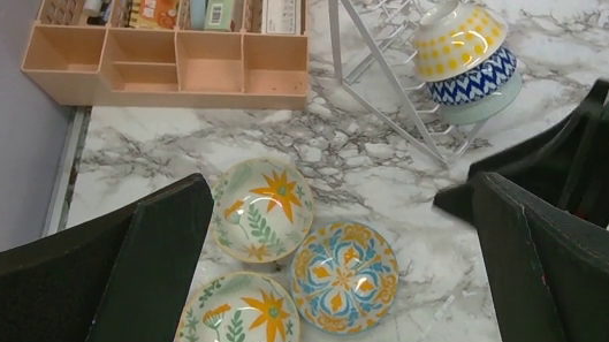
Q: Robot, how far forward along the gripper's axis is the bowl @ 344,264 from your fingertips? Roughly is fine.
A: about 6 in
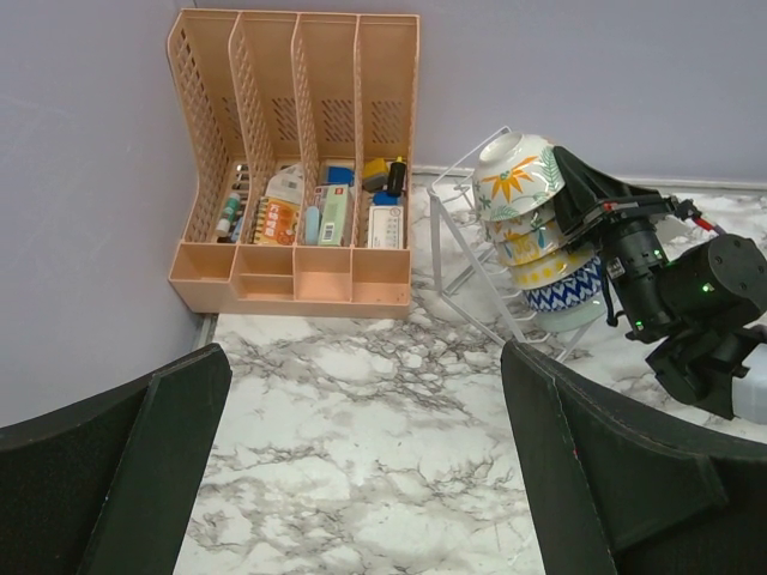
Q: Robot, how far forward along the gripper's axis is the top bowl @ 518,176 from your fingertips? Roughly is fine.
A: about 13 in
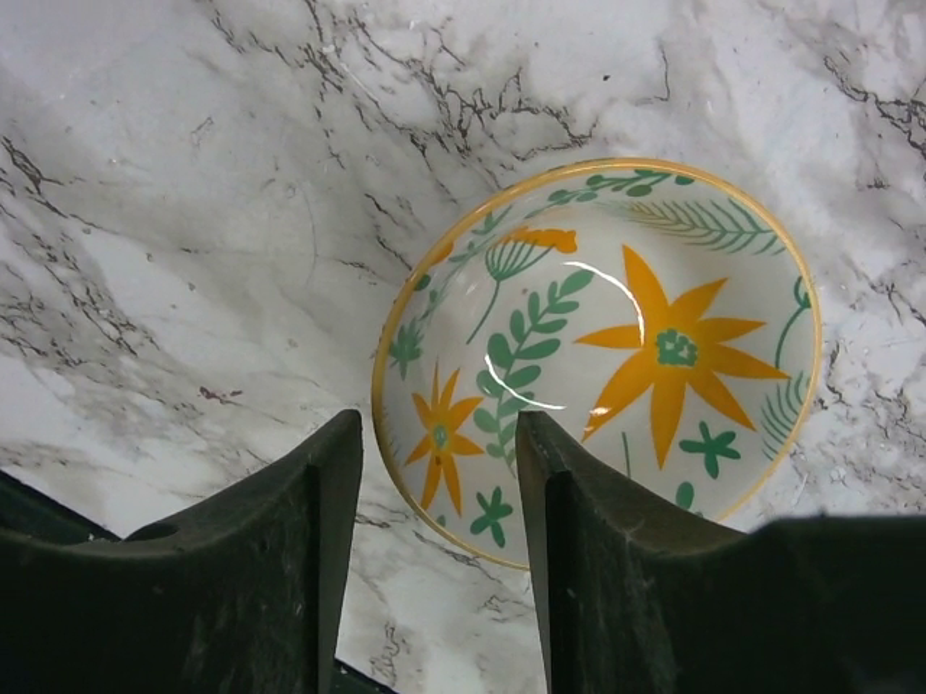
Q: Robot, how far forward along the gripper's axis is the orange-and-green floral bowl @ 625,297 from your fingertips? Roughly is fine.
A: about 2 in
